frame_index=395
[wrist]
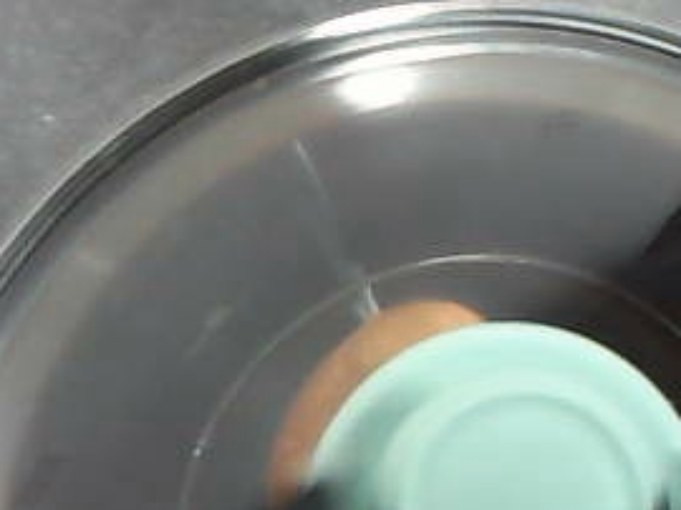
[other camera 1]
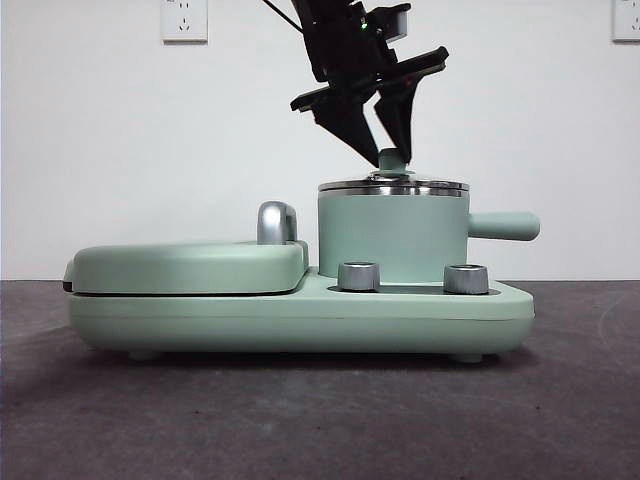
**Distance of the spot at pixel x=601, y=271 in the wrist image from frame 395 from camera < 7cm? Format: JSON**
{"answer": false}

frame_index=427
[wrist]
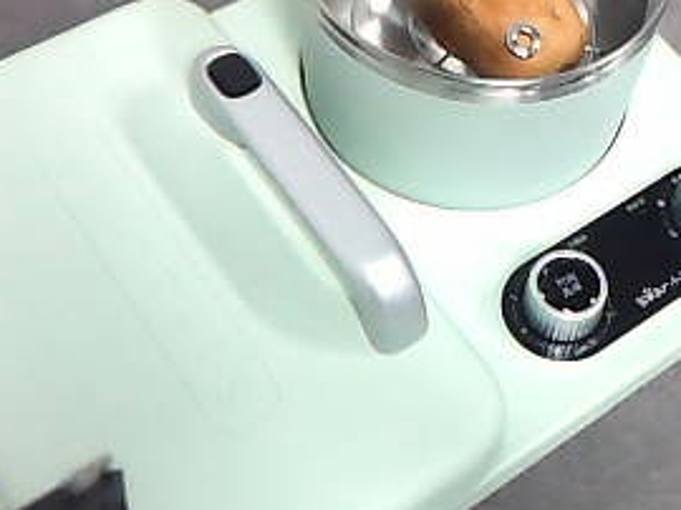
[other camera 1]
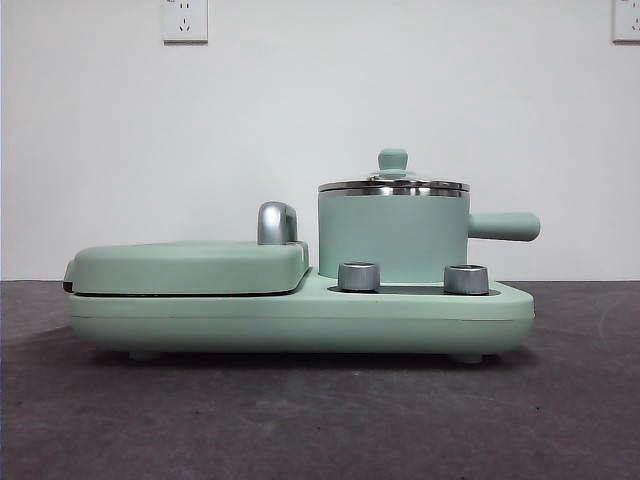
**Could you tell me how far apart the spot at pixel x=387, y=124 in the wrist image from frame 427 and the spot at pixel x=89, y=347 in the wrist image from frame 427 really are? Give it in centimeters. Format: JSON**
{"answer_cm": 13.9}

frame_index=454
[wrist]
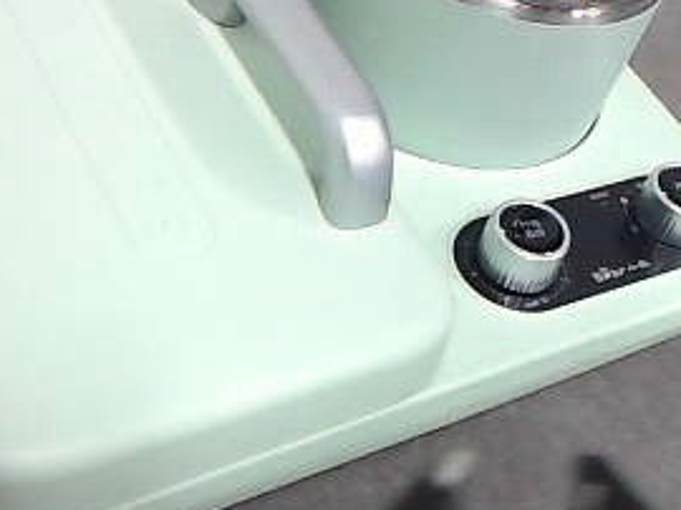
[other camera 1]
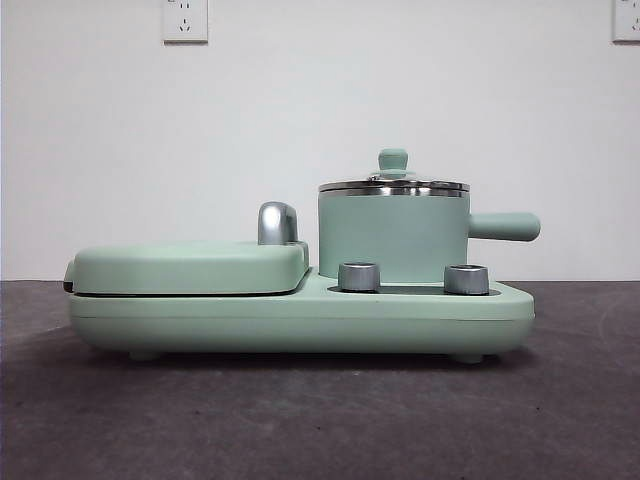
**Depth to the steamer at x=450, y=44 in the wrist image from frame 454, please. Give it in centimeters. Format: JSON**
{"answer_cm": 42.9}

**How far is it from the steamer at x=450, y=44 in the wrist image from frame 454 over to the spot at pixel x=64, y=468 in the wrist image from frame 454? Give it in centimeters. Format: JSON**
{"answer_cm": 20.6}

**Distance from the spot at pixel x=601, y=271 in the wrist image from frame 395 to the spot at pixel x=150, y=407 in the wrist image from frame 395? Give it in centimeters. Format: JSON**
{"answer_cm": 7.4}

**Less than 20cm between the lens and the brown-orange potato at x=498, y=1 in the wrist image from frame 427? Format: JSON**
{"answer": false}

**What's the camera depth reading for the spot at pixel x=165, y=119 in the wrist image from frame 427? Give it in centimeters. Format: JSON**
{"answer_cm": 48.4}

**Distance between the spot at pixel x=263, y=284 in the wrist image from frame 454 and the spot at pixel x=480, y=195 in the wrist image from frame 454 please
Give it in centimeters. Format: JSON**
{"answer_cm": 13.0}

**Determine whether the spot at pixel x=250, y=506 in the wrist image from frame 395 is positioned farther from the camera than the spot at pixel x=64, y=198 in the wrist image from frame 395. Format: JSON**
{"answer": true}

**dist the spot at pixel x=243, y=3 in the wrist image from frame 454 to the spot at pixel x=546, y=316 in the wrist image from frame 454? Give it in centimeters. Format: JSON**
{"answer_cm": 15.9}

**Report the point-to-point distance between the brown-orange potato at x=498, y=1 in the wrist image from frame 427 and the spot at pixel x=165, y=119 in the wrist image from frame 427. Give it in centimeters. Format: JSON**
{"answer_cm": 14.5}

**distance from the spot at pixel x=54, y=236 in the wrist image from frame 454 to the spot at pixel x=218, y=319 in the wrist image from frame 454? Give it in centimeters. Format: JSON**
{"answer_cm": 5.6}

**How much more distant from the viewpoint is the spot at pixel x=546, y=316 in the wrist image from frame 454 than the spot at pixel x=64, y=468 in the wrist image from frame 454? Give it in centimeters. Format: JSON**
{"answer_cm": 10.4}

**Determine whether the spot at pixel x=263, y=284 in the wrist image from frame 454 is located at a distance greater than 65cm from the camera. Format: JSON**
{"answer": false}

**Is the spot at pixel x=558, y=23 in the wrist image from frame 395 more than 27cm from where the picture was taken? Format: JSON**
{"answer": false}

